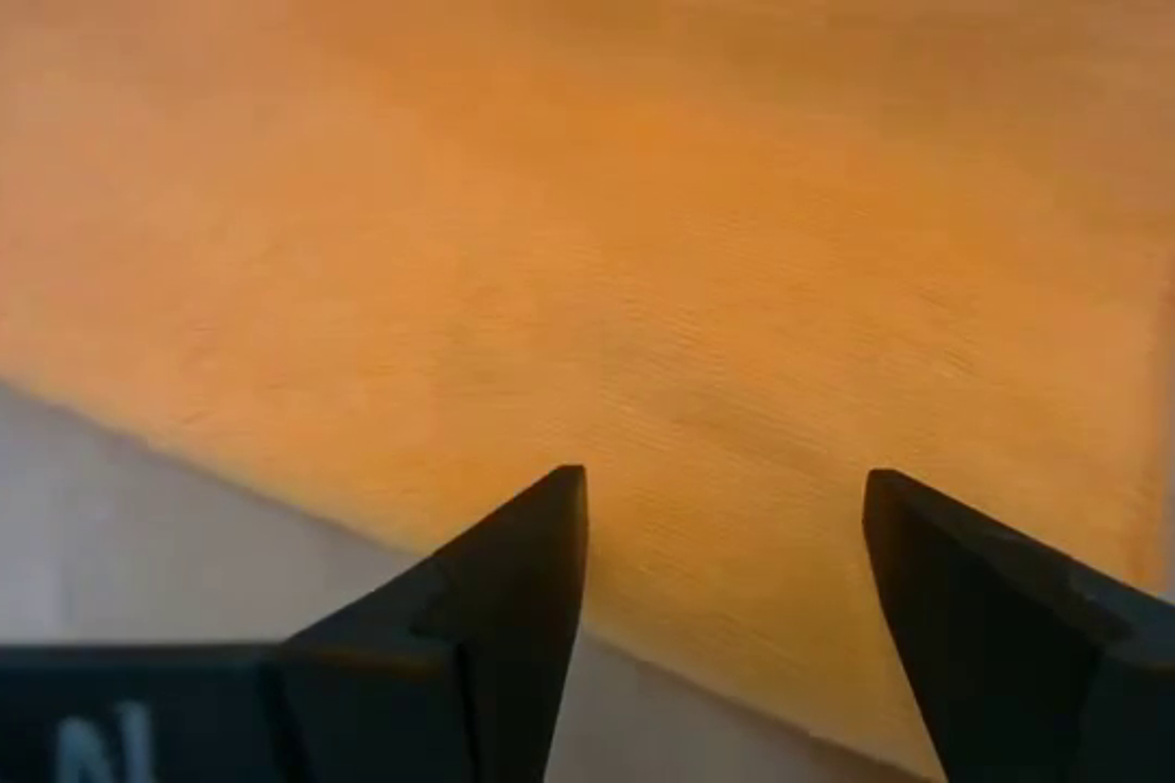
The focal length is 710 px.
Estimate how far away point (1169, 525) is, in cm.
12.1
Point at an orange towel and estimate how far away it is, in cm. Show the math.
Location: (730, 249)
Edges: (22, 386), (1169, 386)
Span in pixels = 1169 - 22 = 1147 px
Physical span ~ 22.7 cm
Distance = focal length * physical span / span in pixels = 710 * 22.7 / 1147 = 14.1 cm
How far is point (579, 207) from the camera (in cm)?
15.1
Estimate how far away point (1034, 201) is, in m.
0.14
